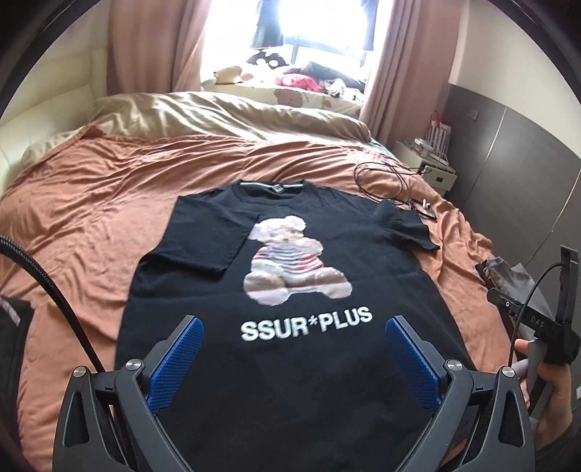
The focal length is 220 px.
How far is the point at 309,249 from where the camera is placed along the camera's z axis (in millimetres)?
440

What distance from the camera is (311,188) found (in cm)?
60.9

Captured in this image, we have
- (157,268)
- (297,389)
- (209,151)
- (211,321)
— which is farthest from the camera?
(209,151)

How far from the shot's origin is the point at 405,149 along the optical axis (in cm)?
137.7

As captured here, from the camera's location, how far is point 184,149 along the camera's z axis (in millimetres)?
633

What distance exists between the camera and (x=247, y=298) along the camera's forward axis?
1.096 ft

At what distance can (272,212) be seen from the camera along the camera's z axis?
0.51 meters

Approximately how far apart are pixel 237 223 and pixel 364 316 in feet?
1.01

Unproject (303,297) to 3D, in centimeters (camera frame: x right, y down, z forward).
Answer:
(1.8, 7.2, 35.0)

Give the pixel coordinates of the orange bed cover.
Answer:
[91,224]

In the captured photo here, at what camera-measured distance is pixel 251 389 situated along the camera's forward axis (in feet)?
0.77

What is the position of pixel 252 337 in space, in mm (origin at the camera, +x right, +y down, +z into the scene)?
(-54, 117, 287)

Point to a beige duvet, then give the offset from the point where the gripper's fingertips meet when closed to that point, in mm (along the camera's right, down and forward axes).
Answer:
(218, 116), offset (-322, -626, 686)

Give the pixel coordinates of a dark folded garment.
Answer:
(11,348)

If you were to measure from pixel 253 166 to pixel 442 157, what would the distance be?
156.7 centimetres

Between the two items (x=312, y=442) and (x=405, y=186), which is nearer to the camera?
(x=312, y=442)

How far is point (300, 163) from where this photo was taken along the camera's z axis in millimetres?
669

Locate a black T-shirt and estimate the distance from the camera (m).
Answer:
(291, 363), 0.268 m

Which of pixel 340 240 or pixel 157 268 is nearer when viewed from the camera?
pixel 157 268

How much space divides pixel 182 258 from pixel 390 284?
38.8cm

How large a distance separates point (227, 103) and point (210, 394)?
1.12 metres
